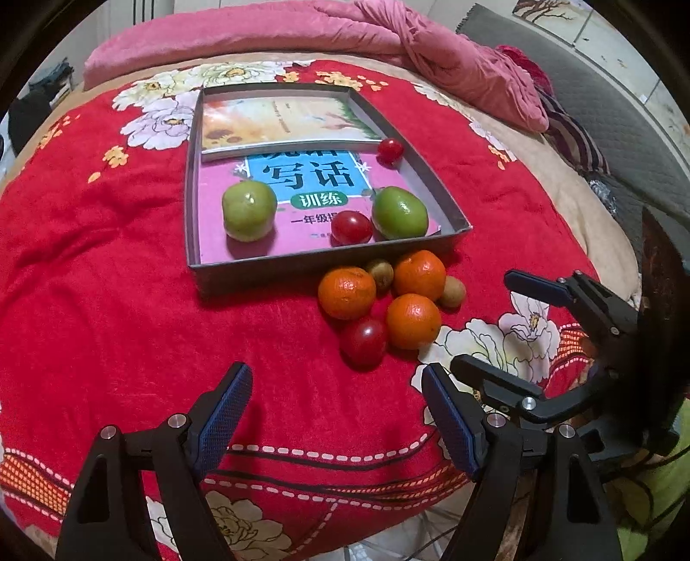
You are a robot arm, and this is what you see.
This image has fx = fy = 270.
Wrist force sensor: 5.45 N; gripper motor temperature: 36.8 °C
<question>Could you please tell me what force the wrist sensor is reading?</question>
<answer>5.45 N</answer>
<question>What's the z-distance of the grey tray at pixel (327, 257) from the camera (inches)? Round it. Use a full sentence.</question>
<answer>Judging by eye, the grey tray at pixel (327, 257) is 7 inches from the camera.</answer>
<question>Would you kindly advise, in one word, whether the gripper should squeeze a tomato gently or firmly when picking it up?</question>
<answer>Gently</answer>
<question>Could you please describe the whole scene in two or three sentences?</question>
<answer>A grey tray sits on a red flowered blanket, holding books with Chinese writing, two green fruits and two small red tomatoes. Just in front of the tray are three orange fruits, another red tomato and a couple of small brownish round items. Black gripper fingers reach in from the bottom, another black mechanical arm is on the right, and a pink blanket lies at the back.</answer>
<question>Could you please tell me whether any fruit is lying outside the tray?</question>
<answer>Yes, there is fruit lying outside the tray.</answer>
